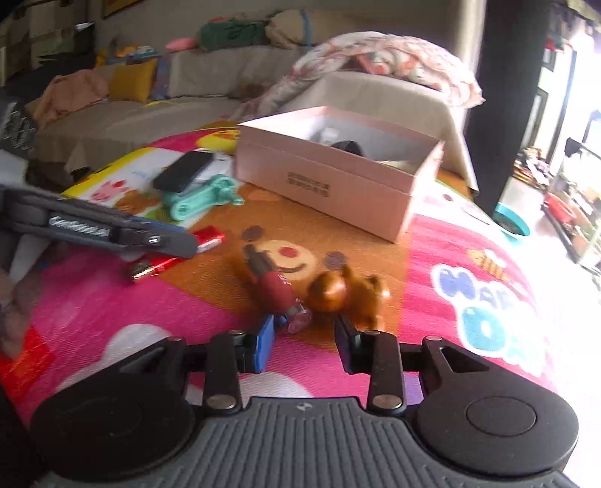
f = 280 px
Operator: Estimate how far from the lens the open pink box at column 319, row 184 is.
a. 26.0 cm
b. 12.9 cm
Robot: a.
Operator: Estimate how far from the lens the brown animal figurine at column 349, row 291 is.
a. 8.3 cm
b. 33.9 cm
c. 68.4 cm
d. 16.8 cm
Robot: d.
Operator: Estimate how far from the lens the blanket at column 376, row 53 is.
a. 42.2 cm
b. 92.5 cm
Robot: a.
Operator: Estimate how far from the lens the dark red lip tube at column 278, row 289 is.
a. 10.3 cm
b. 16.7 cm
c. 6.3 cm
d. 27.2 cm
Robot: b.
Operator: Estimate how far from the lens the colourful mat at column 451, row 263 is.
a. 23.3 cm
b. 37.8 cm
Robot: a.
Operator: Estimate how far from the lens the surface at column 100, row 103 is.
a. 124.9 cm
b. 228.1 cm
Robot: a.
